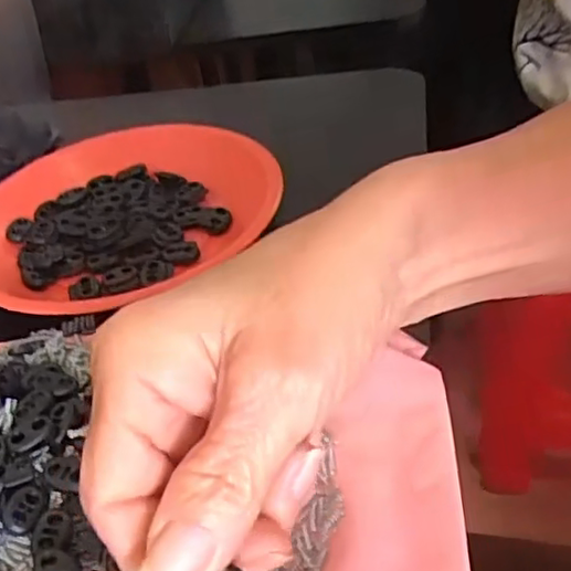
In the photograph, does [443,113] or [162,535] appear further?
[443,113]

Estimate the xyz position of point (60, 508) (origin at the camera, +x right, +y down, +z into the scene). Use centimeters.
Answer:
(-9.2, 9.1, 27.2)

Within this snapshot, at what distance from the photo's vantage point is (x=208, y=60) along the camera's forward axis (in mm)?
694

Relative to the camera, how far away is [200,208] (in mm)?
446

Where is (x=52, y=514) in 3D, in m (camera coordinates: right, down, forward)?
(-0.093, 0.091, 0.266)

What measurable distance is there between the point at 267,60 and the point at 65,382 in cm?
47.5

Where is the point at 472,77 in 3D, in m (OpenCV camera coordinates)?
(0.219, -0.244, 0.909)

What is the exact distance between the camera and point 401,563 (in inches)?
9.63

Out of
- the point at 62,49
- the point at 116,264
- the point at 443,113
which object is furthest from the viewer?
the point at 443,113

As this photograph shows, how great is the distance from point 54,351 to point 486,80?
0.723 metres

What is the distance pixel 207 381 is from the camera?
0.588 ft

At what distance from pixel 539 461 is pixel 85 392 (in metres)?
0.935

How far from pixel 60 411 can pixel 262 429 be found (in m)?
0.164

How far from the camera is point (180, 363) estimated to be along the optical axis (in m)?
0.176

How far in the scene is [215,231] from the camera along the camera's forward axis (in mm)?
426

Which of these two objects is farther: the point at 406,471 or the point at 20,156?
the point at 20,156

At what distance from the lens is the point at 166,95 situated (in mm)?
599

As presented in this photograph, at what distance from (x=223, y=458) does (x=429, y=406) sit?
15.2 cm

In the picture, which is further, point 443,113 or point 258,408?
point 443,113

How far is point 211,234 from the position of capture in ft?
1.395

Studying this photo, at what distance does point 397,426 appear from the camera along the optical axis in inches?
11.47

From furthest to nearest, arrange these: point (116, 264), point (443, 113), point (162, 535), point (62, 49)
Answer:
point (443, 113) → point (62, 49) → point (116, 264) → point (162, 535)

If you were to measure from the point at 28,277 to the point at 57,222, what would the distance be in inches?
1.87
